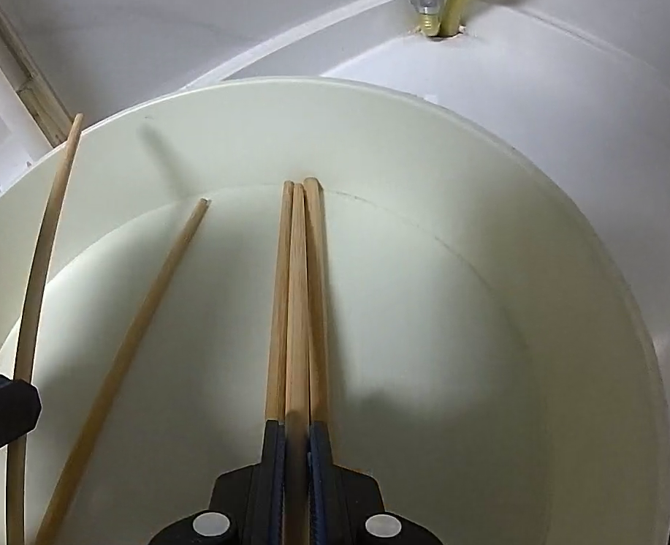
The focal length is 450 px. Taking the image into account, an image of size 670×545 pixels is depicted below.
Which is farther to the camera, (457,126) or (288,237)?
(288,237)

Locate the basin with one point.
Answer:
(546, 274)

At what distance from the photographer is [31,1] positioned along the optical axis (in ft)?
0.537

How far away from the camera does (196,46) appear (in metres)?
0.256

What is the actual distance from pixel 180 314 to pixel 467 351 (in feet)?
0.386

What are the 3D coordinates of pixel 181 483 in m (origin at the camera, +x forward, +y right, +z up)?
(0.142, -0.055, -0.075)

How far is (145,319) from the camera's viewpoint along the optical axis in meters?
0.183

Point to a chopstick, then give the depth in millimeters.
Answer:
(297,303), 165 millimeters

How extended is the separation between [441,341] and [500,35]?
0.952 feet

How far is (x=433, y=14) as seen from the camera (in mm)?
307

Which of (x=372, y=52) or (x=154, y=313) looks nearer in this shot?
(x=154, y=313)

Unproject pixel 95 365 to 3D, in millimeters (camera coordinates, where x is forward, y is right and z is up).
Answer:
(175, -106, -39)

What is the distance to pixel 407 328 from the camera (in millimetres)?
165

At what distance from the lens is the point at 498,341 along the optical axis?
15.6 cm

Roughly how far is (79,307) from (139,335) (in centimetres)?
4.5

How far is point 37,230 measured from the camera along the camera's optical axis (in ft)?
0.626

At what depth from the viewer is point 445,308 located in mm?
168

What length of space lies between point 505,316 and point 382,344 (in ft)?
0.159

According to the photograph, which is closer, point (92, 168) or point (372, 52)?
point (92, 168)
